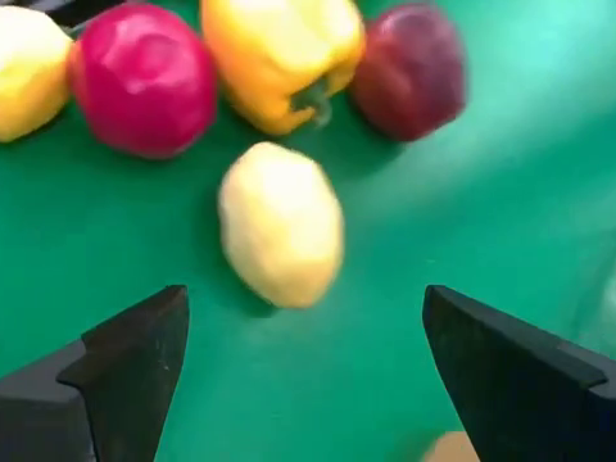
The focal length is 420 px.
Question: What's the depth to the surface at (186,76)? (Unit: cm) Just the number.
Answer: 18.5

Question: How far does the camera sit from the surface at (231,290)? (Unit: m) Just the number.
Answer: 0.222

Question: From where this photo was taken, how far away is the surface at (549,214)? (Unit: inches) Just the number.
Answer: 12.5

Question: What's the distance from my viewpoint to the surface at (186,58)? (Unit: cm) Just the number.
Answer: 18.5

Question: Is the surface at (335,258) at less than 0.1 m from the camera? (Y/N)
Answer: N

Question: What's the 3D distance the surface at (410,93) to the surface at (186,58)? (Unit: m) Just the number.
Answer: 0.124

